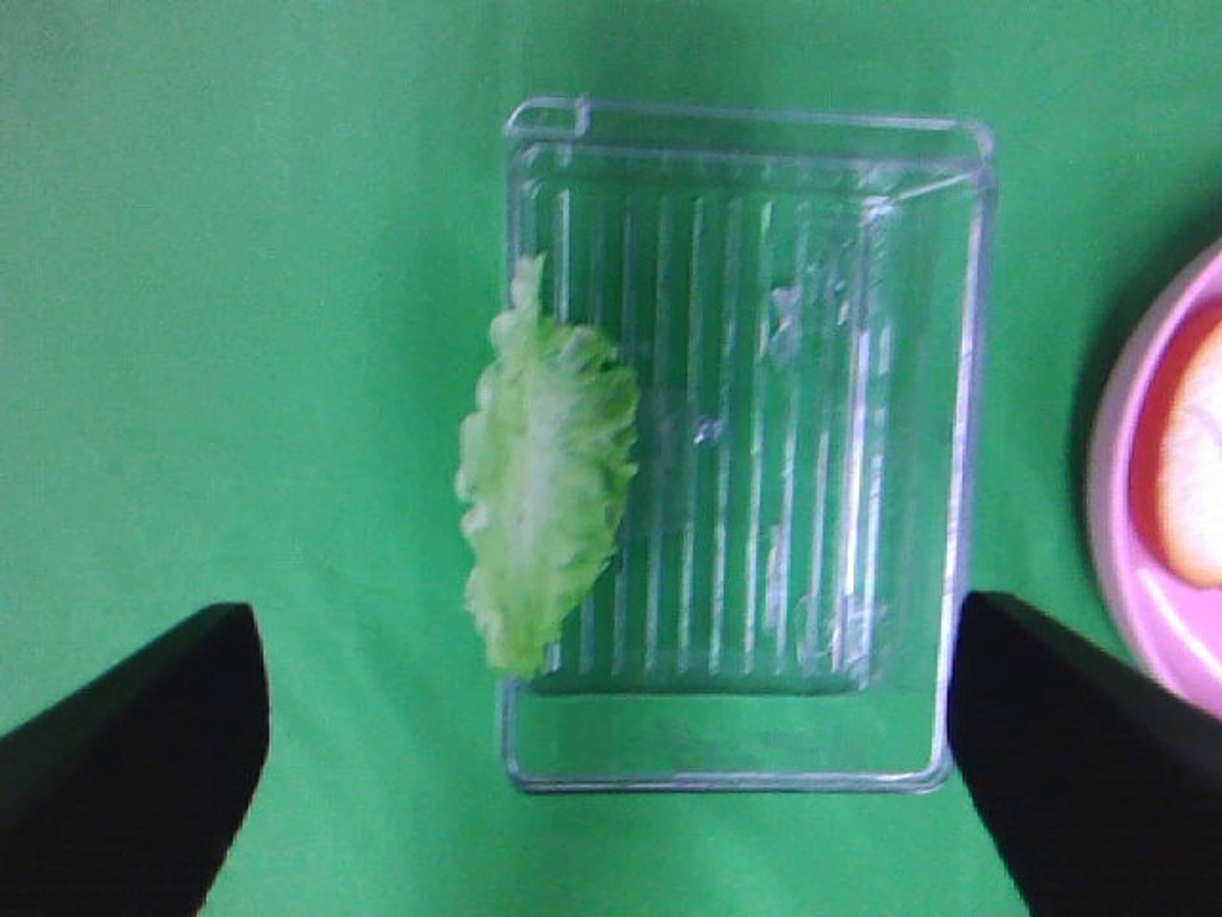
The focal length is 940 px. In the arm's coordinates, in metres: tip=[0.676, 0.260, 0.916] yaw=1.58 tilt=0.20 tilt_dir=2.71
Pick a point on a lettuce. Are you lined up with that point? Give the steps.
Lettuce: pixel (545, 469)
Going straight down, the gripper lands at: (549, 413)
Error right in the picture ≈ -0.001 m
Error up in the picture ≈ -0.017 m
Picture right, in the arm's axes = (cos(yaw), sin(yaw)) = (cos(1.58), sin(1.58)) = (-0.009, 1.000)
Picture up, in the arm's axes = (-sin(yaw), cos(yaw)) = (-1.000, -0.009)
Move = error right × picture right + error up × picture up = -0.001 × (-0.009, 1.000) + (-0.017) × (-1.000, -0.009) = (0.017, -0.001) m
Target = tip + move = (0.676, 0.260) + (0.017, -0.001) = (0.693, 0.259) m
Length of the move = √(0.017² + (-0.001)²) = 0.017 m
Lined up (within 0.02 m)? 0.017 < 0.02, so yes
